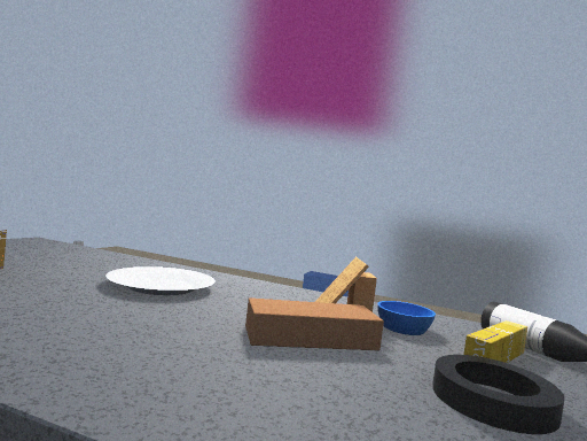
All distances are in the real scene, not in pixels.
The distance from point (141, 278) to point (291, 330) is 36 centimeters.
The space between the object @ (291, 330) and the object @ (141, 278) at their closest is 13 centimeters.
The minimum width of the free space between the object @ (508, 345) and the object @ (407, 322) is 8 centimeters.
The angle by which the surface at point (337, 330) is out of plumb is 0 deg.
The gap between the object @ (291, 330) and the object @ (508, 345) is 10 centimeters.
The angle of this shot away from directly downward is 87 deg.
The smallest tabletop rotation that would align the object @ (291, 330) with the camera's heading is 78 deg.
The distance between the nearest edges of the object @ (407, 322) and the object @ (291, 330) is 4 centimeters.
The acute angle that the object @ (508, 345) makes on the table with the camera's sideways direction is 45 deg.
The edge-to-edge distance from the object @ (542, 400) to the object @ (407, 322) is 12 centimeters.
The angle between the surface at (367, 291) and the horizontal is 90 deg.
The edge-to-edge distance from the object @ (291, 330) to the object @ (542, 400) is 8 centimeters.
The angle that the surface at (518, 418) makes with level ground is 90 deg.
